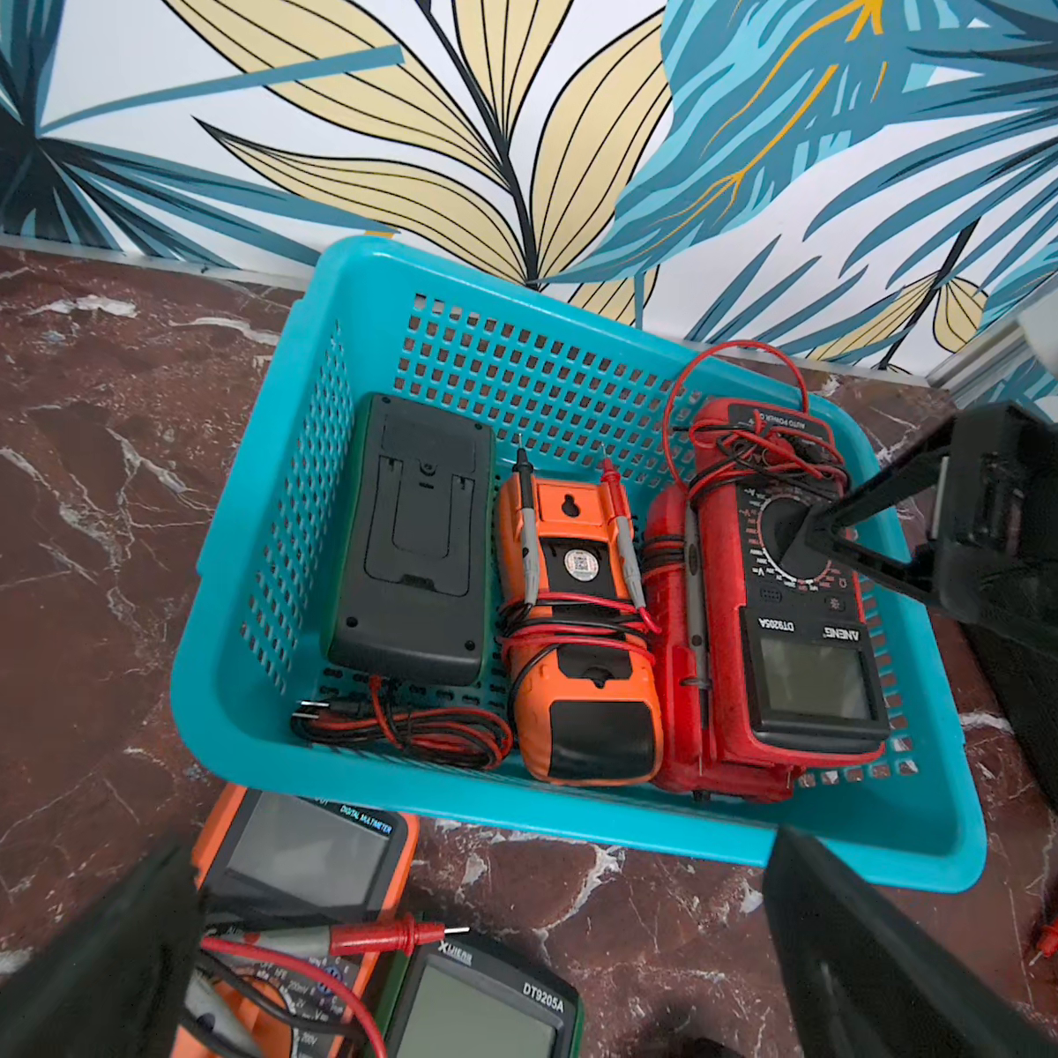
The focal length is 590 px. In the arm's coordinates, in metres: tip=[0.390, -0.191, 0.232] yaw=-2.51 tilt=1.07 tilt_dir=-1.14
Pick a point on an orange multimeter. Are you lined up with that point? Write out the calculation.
Orange multimeter: pixel (308, 853)
Spot straight below the gripper: (330, 899)
Error right in the image ≈ -0.012 m
Error up in the image ≈ 0.015 m
Image right, in the arm's axes = (cos(yaw), sin(yaw)) = (cos(-2.51), sin(-2.51)) = (-0.807, -0.590)
Image up, in the arm's axes = (-sin(yaw), cos(yaw)) = (0.590, -0.807)
Move = error right · image right + error up · image up = -0.012 · (-0.807, -0.590) + 0.015 · (0.590, -0.807) = (0.019, -0.005) m
New position = tip + move = (0.390, -0.191) + (0.019, -0.005) = (0.409, -0.196) m
Length of the move = √(0.019² + (-0.005)²) = 0.01965 m
Lined up (within 0.02 m)? 0.01965 < 0.02, so yes
